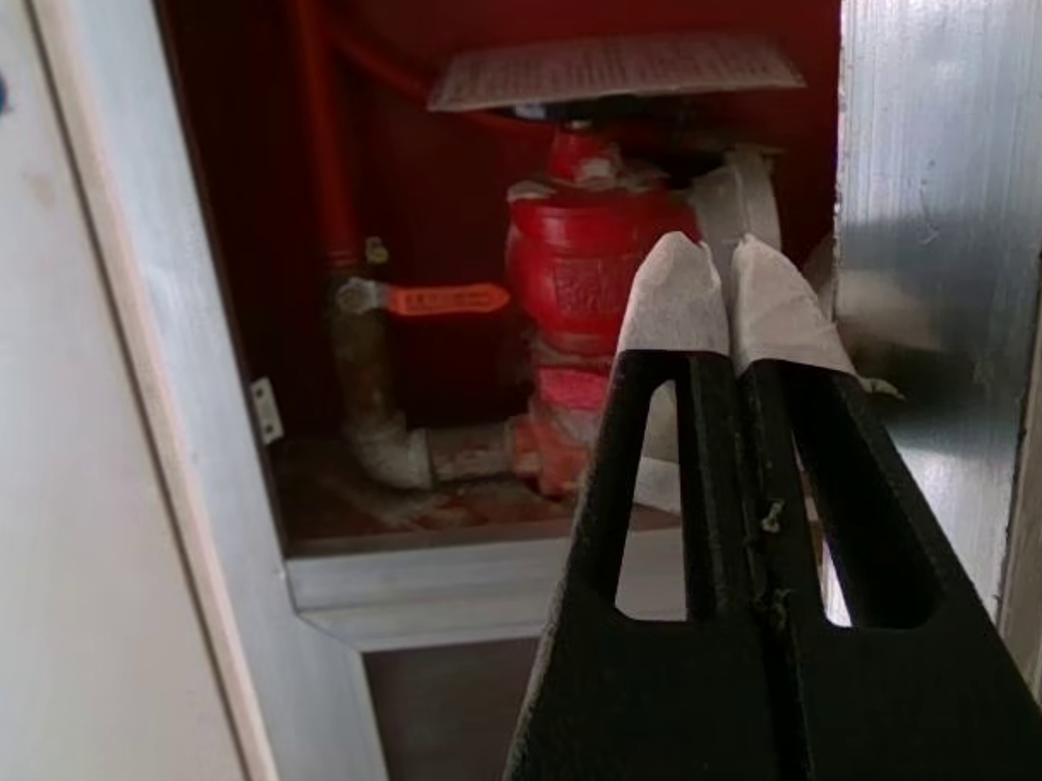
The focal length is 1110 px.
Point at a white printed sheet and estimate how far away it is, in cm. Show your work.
Location: (614, 71)
Opposite edges: (437, 81), (784, 56)
Apparent size = √((784 - 437)² + (81 - 56)²) = 348 px
Actual size ≈ 19.6 cm
Distance from the camera = focal length × actual size / apparent size = 1110 × 19.6 / 348 = 62.5 cm
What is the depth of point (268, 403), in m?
0.653
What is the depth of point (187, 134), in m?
0.556
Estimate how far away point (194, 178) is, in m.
0.564
